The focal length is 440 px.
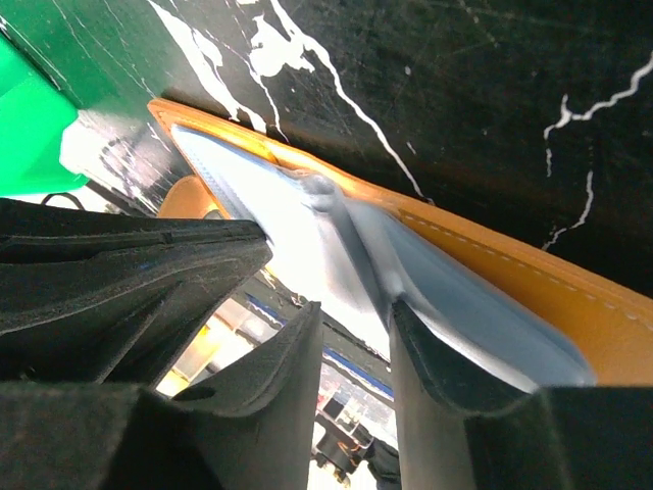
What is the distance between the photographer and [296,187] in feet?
0.366

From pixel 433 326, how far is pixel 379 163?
0.050 metres

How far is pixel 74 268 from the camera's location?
0.115 meters

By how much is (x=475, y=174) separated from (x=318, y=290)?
105mm

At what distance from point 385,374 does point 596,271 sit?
242mm

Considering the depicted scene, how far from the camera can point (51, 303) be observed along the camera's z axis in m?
0.104

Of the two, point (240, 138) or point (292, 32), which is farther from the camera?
point (240, 138)

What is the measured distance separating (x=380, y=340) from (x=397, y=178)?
87 millimetres

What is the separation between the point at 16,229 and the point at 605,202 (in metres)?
0.129

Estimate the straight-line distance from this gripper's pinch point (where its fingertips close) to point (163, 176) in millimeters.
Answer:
139

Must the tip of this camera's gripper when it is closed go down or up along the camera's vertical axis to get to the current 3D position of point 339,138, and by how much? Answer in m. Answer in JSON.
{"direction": "up", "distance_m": 0.043}

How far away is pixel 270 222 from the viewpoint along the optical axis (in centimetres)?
14.7

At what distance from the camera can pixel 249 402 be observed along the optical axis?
0.214 ft

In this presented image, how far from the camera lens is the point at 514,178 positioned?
7.0 centimetres

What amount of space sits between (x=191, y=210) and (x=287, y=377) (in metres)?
0.121

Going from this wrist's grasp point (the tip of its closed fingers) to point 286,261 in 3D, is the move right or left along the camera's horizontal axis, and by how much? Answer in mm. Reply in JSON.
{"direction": "left", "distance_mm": 25}

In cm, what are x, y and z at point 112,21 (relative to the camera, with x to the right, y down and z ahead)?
(-5.8, -6.0, 12.4)

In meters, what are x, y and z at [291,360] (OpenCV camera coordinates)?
(-0.007, 0.023, 0.090)

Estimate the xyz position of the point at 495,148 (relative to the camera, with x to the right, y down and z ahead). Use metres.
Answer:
(0.027, -0.015, 0.068)

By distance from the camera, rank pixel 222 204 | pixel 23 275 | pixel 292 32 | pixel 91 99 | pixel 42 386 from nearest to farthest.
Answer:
pixel 42 386, pixel 292 32, pixel 23 275, pixel 222 204, pixel 91 99

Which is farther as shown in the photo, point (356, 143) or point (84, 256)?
point (84, 256)

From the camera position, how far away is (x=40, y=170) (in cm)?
23.2

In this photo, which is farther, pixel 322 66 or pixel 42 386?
pixel 322 66

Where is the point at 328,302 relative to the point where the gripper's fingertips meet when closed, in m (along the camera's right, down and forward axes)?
(-0.009, 0.002, 0.028)

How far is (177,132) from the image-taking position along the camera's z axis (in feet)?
0.466

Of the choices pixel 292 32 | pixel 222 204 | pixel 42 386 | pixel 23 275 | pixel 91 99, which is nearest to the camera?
pixel 42 386

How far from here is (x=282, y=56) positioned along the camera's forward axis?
0.281 feet
